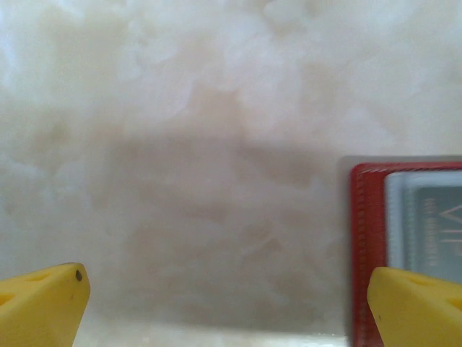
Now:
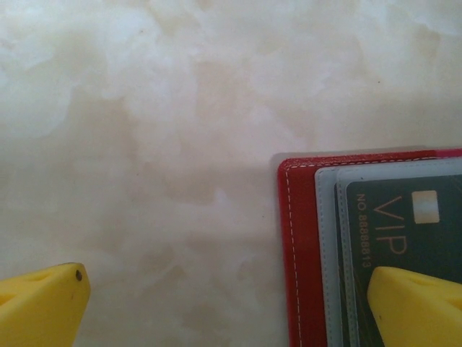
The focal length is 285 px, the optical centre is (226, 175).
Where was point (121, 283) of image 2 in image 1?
[224, 249]
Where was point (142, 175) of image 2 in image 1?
[249, 158]
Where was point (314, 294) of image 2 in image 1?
hidden
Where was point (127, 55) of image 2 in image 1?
[242, 54]
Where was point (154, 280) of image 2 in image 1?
[252, 249]
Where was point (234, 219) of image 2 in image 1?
[327, 203]
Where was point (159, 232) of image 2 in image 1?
[260, 208]
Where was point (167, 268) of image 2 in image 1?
[264, 240]
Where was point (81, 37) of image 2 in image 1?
[204, 37]
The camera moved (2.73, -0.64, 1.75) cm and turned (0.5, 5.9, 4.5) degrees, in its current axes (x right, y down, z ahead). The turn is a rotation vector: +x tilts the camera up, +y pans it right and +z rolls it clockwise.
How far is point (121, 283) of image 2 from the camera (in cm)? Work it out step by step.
Same point in image 1: (224, 249)
Lens distortion: small
Corrected for the turn = (224, 249) rotated by (-0.5, -5.9, -4.5) degrees = (200, 253)
Disparity in x = 200 - 121 = 79 px
Pixels from centre = 200 - 226 = -26 px
Depth = (focal length · move right - pixels from centre · move ahead) / disparity = (285 · 2.73 - (-26) · 1.75) / 79 = (778.05 - (-45.5)) / 79 = 823.55 / 79 = 10.4 cm
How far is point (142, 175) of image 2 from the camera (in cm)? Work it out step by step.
Same point in image 1: (249, 158)
Lens distortion: small
Corrected for the turn = (249, 158) rotated by (-0.5, -5.9, -4.5) degrees = (218, 160)
Disparity in x = 218 - 142 = 76 px
Pixels from centre = 218 - 226 = -8 px
Depth = (focal length · move right - pixels from centre · move ahead) / disparity = (285 · 2.73 - (-8) · 1.75) / 76 = (778.05 - (-14)) / 76 = 792.05 / 76 = 10.4 cm
